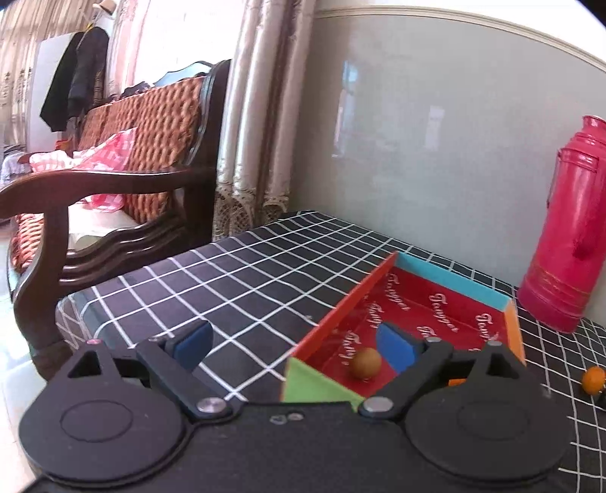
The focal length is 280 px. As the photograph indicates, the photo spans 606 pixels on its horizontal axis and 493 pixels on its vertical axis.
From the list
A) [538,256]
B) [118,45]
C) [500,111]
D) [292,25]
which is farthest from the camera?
[118,45]

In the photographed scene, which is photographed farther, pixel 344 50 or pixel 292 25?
pixel 344 50

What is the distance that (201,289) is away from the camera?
12.24 inches

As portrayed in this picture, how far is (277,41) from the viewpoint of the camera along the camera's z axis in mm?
498

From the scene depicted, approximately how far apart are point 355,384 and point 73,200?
58.3 centimetres

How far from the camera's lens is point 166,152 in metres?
0.724

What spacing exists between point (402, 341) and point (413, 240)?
0.516m

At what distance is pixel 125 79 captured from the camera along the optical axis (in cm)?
122.5

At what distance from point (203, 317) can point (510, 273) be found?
564mm

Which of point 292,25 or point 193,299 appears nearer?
point 193,299

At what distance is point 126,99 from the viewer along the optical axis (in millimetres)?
988

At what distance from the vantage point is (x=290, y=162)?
64.4cm

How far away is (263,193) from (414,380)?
62.6 cm

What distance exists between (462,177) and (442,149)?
0.068 meters

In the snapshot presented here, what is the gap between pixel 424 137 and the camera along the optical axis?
0.506 m

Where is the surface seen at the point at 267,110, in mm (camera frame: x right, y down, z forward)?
(-67, -329, 574)

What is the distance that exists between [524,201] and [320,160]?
0.478m

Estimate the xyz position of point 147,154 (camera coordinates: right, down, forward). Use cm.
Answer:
(-49.2, -33.8, 78.8)

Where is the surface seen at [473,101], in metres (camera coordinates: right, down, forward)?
(0.353, -0.312, 0.420)

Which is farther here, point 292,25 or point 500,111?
point 292,25

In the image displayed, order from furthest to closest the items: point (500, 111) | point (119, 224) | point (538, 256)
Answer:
point (119, 224) → point (500, 111) → point (538, 256)

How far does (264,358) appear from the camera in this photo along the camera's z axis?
23.0 cm

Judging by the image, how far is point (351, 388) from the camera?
8.27 inches
